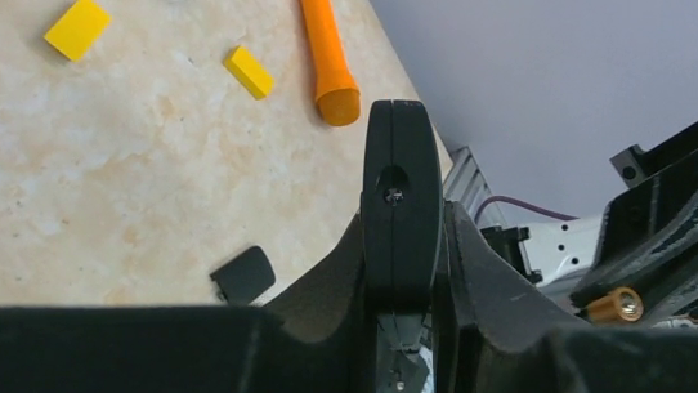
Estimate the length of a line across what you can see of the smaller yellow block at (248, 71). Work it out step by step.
Physical span ≈ 5.3 cm
Opposite edges: (231, 52), (269, 94)
Span in the image = √((269 - 231)² + (94 - 52)²) = 57 px
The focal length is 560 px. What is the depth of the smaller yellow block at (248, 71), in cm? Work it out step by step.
Depth = focal length × physical span / span in the image = 560 × 5.3 / 57 = 52.1 cm
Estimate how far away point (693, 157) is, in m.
0.22
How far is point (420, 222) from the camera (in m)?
0.09
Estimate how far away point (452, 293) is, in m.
0.10
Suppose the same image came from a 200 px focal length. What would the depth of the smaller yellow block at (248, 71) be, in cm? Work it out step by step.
Depth = focal length × physical span / span in the image = 200 × 5.3 / 57 = 18.6 cm
